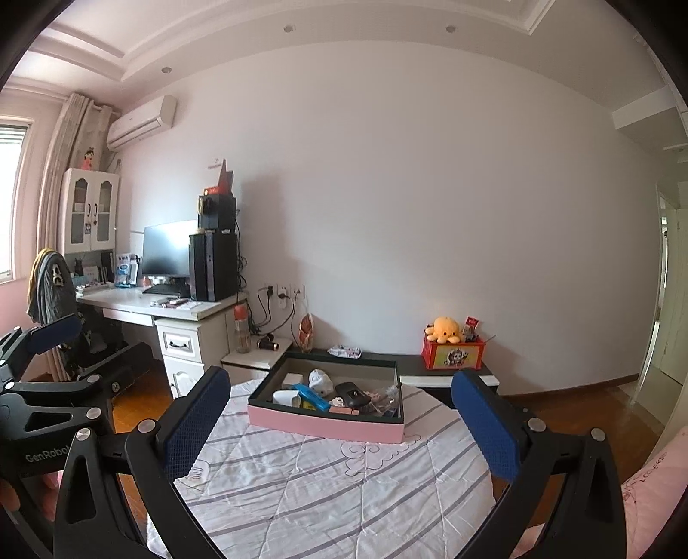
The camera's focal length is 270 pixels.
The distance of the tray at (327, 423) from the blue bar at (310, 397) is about 9.0 cm.
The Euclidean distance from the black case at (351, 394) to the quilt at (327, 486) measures 21.0 cm.
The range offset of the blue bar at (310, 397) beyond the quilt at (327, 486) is 18.8 cm.
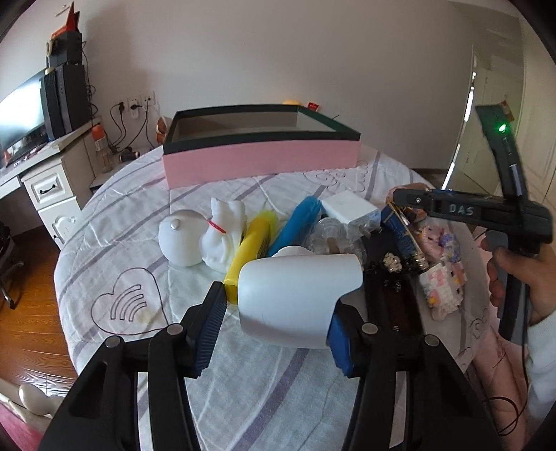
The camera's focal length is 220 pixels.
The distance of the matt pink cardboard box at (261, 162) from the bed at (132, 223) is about 17.2 cm.
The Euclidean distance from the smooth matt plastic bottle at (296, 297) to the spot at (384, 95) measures 199.4 cm.
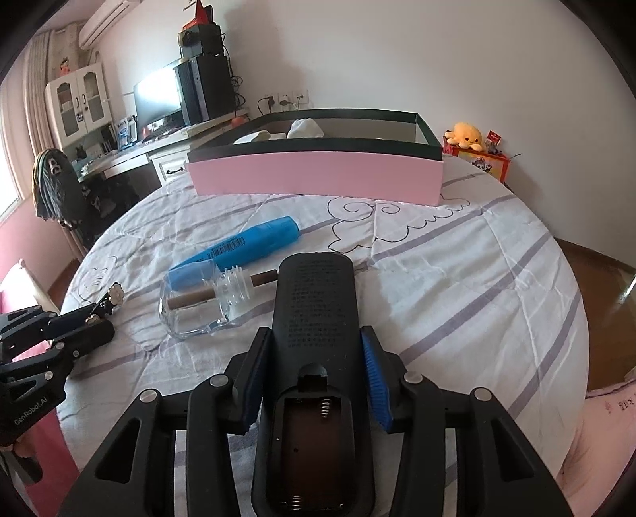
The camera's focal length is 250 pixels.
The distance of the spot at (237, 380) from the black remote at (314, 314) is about 5.1 cm.
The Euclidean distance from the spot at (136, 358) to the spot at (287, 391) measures 10.2 cm.
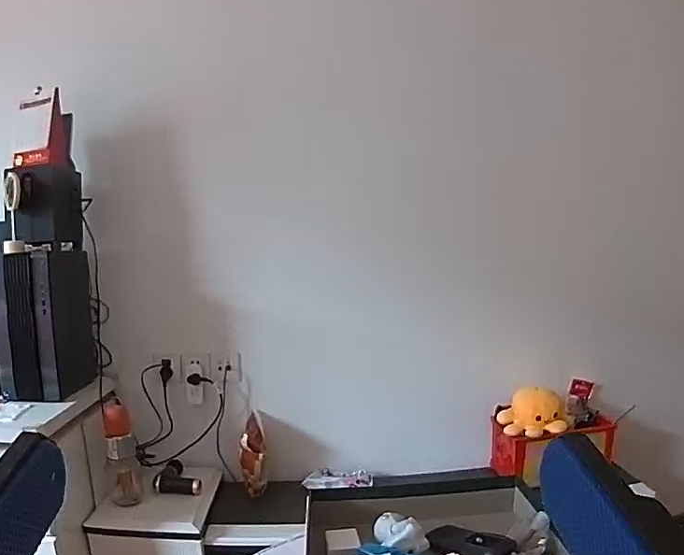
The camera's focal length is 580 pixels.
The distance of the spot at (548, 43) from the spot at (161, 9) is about 121.2 cm.
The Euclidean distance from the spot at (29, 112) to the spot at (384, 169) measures 99.4 cm.
